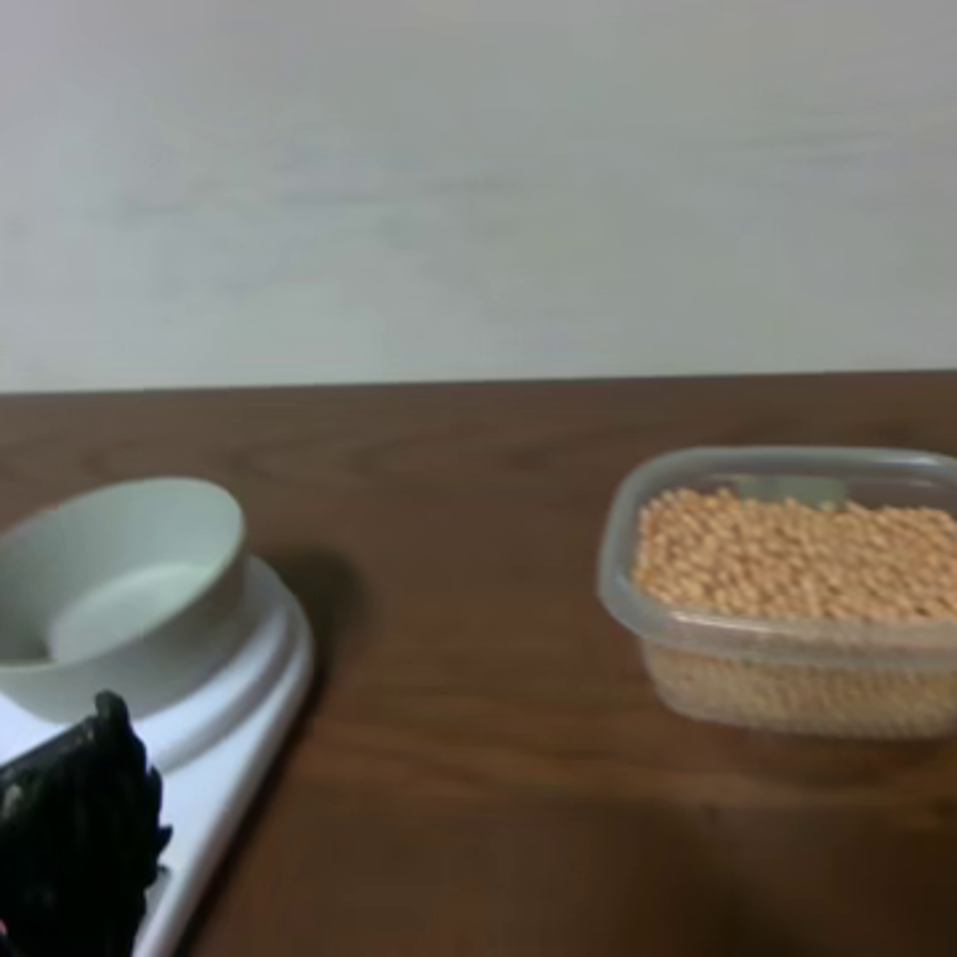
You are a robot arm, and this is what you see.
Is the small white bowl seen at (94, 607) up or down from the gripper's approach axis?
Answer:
Shift down.
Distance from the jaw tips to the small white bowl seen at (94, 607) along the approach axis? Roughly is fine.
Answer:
Around 262mm to go.
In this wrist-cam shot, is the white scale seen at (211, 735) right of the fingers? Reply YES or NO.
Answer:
NO
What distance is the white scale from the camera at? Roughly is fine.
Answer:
It's 338mm away.
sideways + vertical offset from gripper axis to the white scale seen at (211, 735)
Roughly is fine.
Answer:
Move the gripper 139mm left and 163mm down.
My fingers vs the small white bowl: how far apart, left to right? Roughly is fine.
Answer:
217mm left, approximately.
